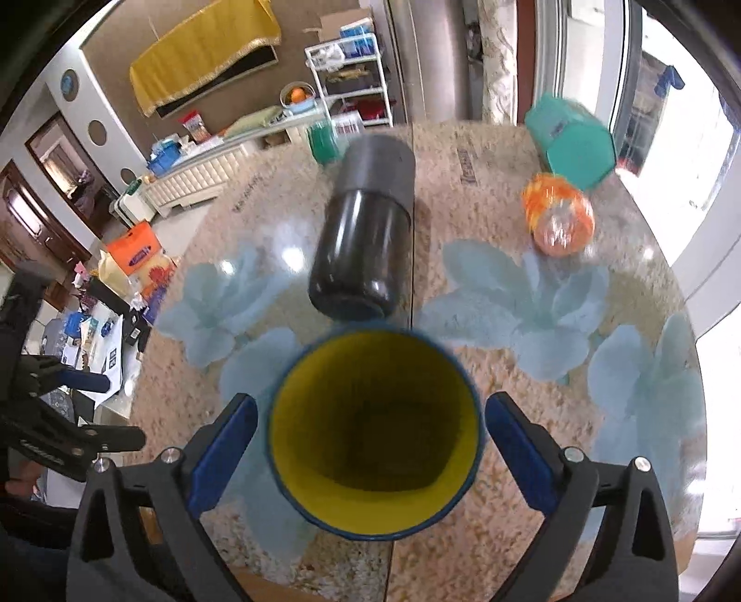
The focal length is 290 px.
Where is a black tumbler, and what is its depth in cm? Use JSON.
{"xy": [361, 260], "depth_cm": 19.2}
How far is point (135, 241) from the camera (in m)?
0.635
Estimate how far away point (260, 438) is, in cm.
20.5
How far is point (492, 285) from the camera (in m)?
0.230
